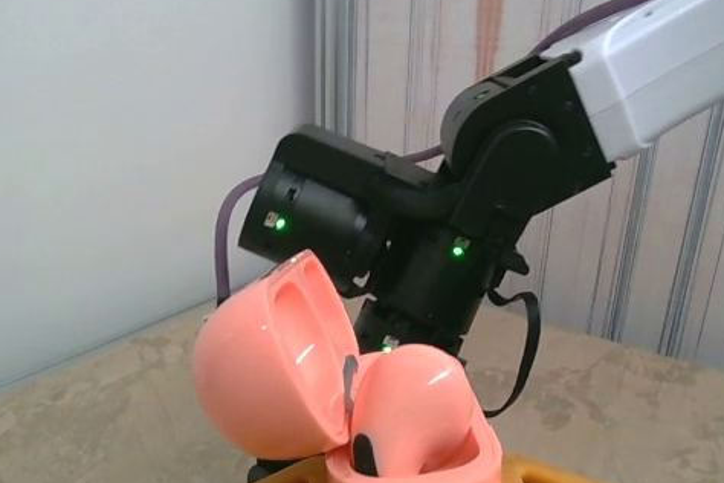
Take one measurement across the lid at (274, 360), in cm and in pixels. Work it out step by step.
Actual span ≈ 2.1 cm
Opposite edges: (241, 293), (320, 451)
Span in the image = √((320 − 241)² + (451 − 293)²) = 177 px
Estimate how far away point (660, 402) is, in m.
0.625
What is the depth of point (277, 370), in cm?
6.3
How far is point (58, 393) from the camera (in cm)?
58.9
